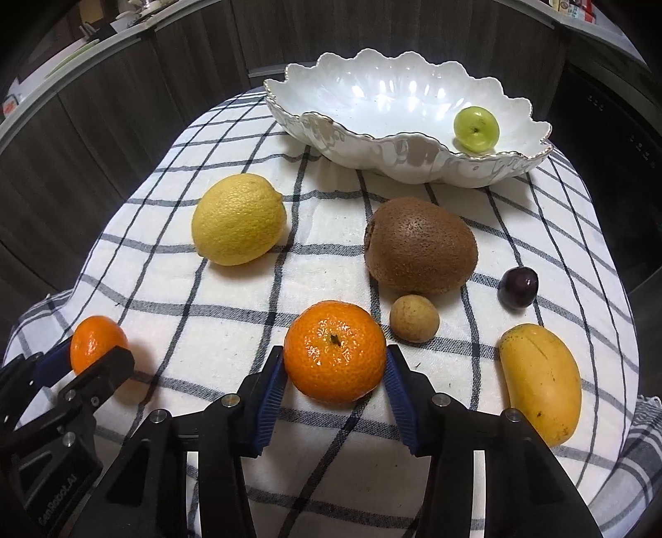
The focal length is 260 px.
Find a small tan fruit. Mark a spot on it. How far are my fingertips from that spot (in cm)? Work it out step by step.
Where the fingertips would meet: at (336, 355), depth ≈ 12.9 cm
Small tan fruit: at (414, 318), depth ≈ 11.9 cm
Ahead = object depth - fingertip depth = 11.9 - 12.9 = -1.0 cm
Right of the fingertips ≈ 3.8 cm
Down from the fingertips ≈ -2.0 cm
Straight-line distance = √(ahead² + right² + down²) = √((-1.0)² + 3.8² + (-2.0)²) = 4.4 cm
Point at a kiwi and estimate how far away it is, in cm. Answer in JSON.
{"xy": [419, 247], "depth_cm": 11.5}
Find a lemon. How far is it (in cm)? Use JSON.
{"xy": [240, 217], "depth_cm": 12.7}
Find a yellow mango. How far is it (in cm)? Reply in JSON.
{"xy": [541, 371], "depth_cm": 9.2}
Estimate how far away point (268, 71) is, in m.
0.606
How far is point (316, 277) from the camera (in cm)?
15.9
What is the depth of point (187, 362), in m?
0.134
